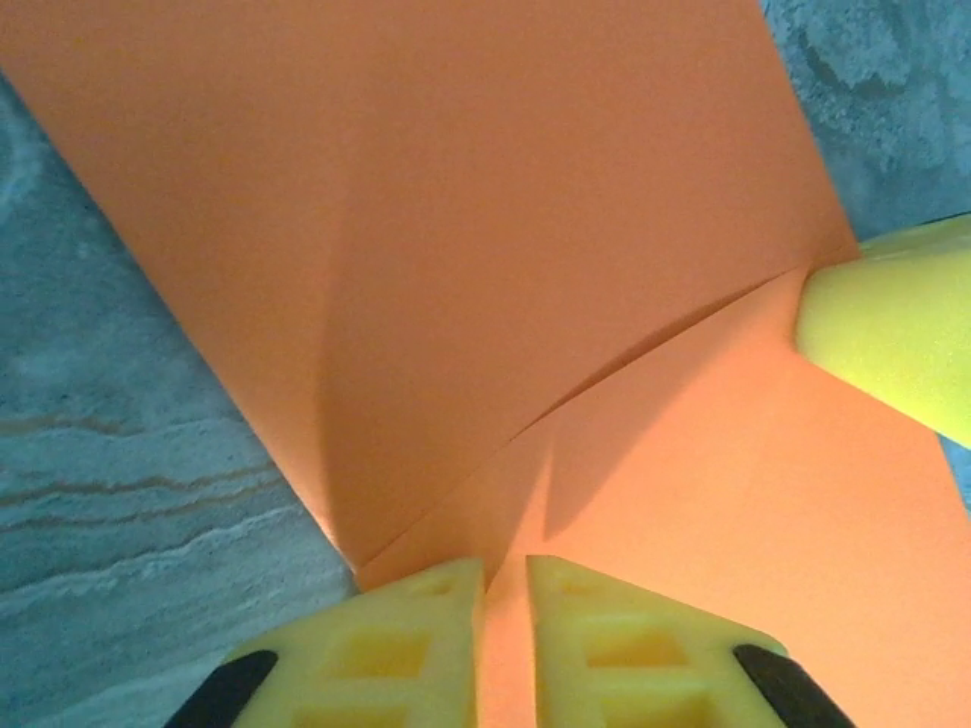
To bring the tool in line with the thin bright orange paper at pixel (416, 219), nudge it left.
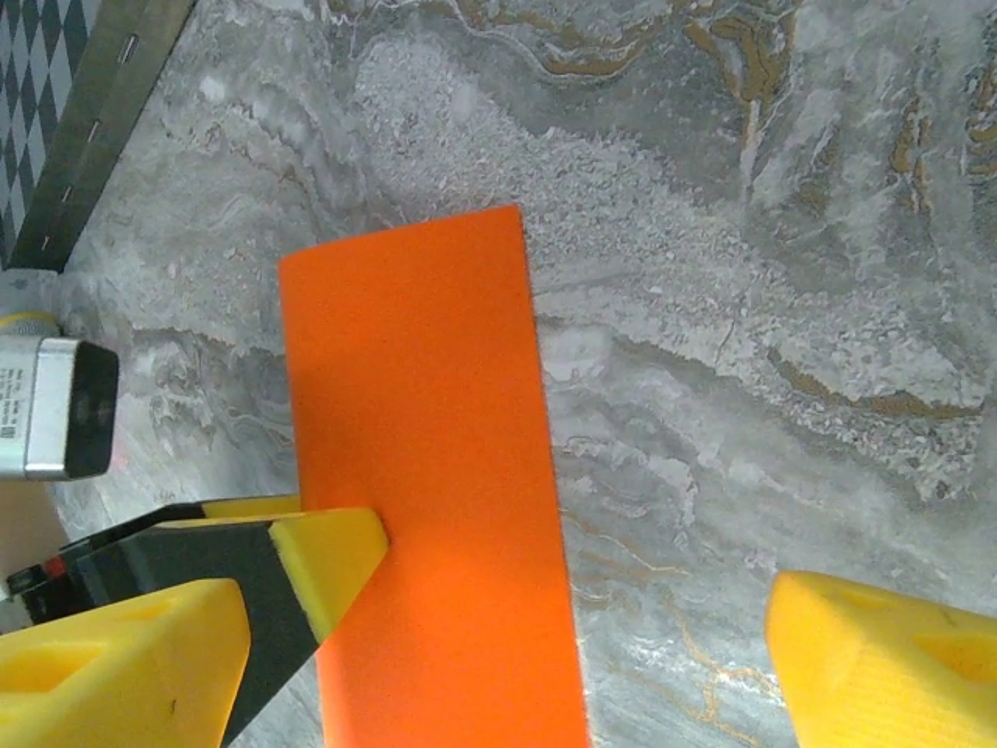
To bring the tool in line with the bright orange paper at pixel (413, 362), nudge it left.
